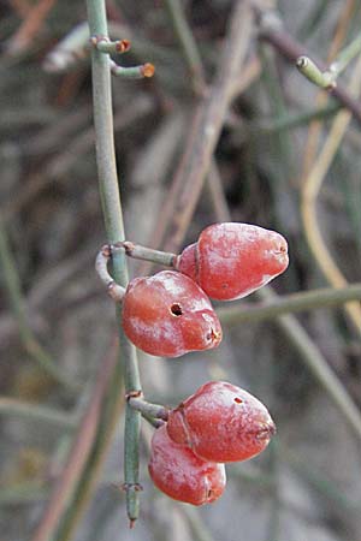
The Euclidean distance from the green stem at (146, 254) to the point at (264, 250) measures 0.010 m.
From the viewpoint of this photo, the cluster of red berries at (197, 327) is 0.096 m away.
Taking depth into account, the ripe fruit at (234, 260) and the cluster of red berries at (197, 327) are 0.006 m apart.
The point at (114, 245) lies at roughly 0.101 m from the camera.
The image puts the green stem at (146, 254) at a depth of 0.102 m.
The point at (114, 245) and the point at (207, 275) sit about 0.009 m from each other.
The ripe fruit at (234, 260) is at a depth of 0.098 m.
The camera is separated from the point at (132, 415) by 0.104 m.
